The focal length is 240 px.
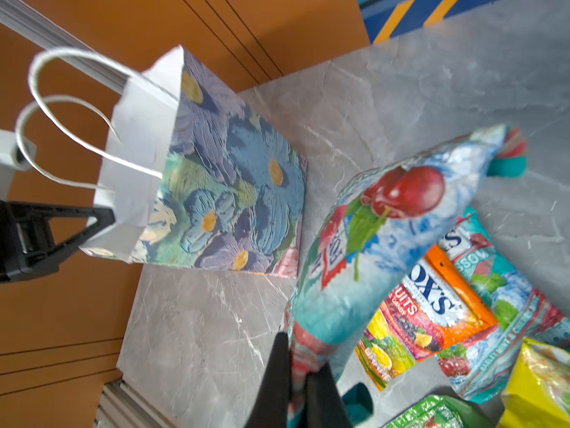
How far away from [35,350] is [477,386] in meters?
0.817

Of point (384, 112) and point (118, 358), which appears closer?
point (384, 112)

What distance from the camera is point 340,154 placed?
0.420 m

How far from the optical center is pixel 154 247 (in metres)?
0.206

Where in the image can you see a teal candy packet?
(381, 237)

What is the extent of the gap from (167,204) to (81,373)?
691mm

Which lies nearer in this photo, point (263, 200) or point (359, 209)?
point (359, 209)

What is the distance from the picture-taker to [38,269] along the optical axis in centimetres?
24.9

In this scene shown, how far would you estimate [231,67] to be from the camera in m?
0.564

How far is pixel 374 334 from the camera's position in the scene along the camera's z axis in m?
0.294

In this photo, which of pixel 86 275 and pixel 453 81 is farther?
pixel 86 275

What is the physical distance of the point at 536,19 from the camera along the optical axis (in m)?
0.295

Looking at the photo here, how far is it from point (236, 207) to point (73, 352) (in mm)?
652

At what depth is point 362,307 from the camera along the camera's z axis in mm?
67

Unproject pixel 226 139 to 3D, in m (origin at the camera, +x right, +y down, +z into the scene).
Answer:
(-0.063, -0.075, 0.262)

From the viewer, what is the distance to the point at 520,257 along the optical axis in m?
0.254

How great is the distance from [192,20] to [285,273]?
479 millimetres

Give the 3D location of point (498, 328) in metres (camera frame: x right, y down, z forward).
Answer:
(0.212, 0.106, 0.227)
